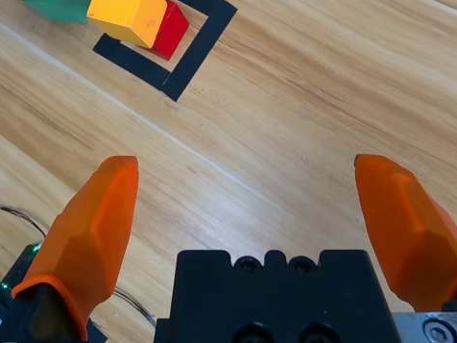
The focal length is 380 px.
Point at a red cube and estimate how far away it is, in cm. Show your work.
Location: (173, 28)
Endpoints: (163, 58), (178, 7)
Span in the image = √((178 − 163)² + (58 − 7)²) = 53 px
True span ≈ 4.5 cm
Distance from the camera = focal length × true span / span in the image = 380 × 4.5 / 53 = 32.3 cm
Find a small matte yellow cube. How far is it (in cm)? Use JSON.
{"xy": [127, 7], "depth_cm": 27.2}
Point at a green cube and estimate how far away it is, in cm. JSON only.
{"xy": [64, 4], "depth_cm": 33.3}
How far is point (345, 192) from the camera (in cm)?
30.7
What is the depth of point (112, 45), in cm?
35.9
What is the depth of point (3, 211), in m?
0.35
